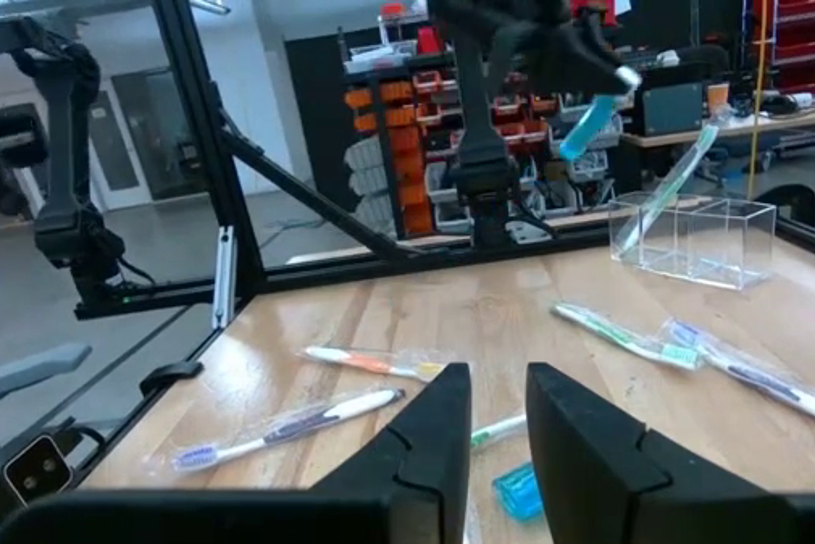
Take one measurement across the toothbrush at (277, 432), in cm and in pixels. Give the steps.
Real span: about 18.2 cm
Endpoints: (175, 466), (402, 392)
Span in pixels = sqrt((402 - 175)^2 + (466 - 392)^2) = 239 px
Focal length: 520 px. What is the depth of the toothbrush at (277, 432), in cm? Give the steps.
Distance from the camera = focal length * real span / span in pixels = 520 * 18.2 / 239 = 39.6 cm
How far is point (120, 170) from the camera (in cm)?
464.5
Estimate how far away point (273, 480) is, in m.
0.368
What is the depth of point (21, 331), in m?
2.866
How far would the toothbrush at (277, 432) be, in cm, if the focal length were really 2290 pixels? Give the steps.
Distance from the camera = focal length * real span / span in pixels = 2290 * 18.2 / 239 = 174.4 cm
